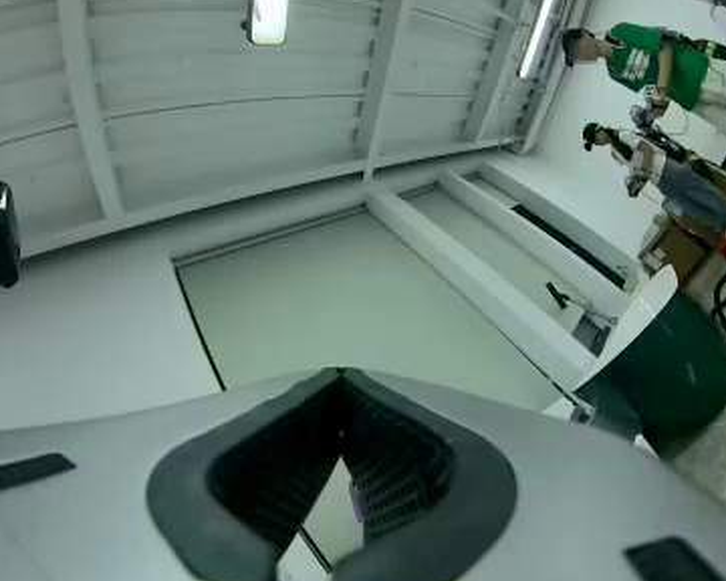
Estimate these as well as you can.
Which one is deeper in the image, the spot at 535,178 or the spot at 245,279?
Answer:
The spot at 535,178 is further away.
Using depth, how far is the spot at 368,309 from the spot at 315,319?
Answer:
The distance is about 0.33 m.
Let me know whether the spot at 368,309 is farther from the camera than 3.9 m.
Answer:
No.
